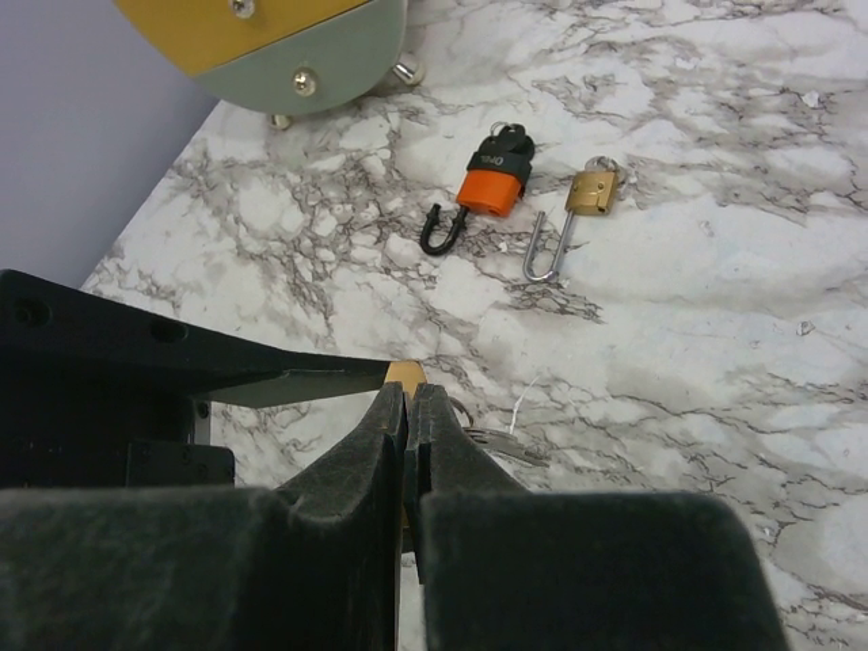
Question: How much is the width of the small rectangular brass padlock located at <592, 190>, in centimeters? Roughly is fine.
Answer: 3 cm

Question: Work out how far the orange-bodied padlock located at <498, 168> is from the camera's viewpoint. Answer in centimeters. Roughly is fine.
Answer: Estimated at 37 cm.

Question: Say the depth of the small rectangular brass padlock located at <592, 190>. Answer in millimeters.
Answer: 346 mm or so.

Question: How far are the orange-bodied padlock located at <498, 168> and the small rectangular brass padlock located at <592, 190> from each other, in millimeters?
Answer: About 67 mm, straight-line.

